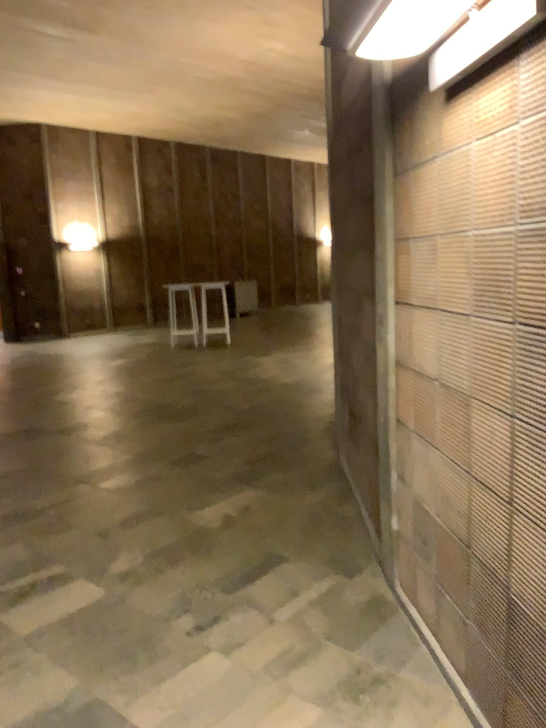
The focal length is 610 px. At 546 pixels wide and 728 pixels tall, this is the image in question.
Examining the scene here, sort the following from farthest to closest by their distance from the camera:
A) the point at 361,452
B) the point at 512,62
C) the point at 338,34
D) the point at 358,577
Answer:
the point at 361,452, the point at 358,577, the point at 338,34, the point at 512,62

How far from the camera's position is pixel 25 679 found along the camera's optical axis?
2.30 meters

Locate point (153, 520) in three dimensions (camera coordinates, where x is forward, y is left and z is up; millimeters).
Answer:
(3676, 729, -959)

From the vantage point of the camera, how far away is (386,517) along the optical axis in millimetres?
2846

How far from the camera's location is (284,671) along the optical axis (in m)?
2.27

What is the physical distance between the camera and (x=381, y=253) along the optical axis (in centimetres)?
262

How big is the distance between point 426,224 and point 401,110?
51 centimetres

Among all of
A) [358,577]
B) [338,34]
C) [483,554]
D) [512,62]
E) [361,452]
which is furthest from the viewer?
[361,452]

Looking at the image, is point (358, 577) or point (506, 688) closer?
point (506, 688)

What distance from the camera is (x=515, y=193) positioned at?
1540 mm

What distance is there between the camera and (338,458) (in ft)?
14.6

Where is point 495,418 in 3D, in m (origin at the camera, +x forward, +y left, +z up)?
(1.73, -0.63, -0.16)

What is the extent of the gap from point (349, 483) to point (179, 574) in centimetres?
144

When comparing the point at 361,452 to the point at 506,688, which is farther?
the point at 361,452

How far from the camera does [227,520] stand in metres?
3.63

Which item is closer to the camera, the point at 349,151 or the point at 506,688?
the point at 506,688

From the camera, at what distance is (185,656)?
2.38m

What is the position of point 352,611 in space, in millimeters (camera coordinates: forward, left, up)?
(2635, -340, -1082)

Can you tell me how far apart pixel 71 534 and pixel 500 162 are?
9.98 feet

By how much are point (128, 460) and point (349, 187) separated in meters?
2.67

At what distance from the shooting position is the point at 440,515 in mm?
2166

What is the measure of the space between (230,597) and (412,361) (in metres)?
1.38

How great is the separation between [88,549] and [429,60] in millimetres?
2878
